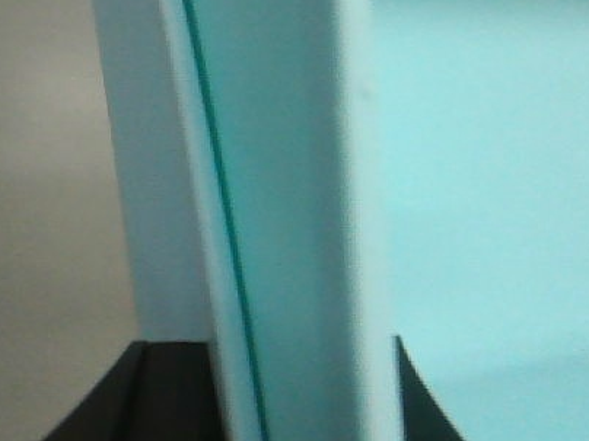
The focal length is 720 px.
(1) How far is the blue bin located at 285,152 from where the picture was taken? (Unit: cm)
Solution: 8 centimetres.
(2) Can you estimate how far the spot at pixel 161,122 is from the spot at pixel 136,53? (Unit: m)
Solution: 0.03 metres.
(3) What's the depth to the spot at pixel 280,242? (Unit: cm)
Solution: 8 centimetres.
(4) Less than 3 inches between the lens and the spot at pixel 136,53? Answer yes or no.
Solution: No.
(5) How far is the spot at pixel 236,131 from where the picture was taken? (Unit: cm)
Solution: 10 centimetres.
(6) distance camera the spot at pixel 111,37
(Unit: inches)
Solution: 8 inches.
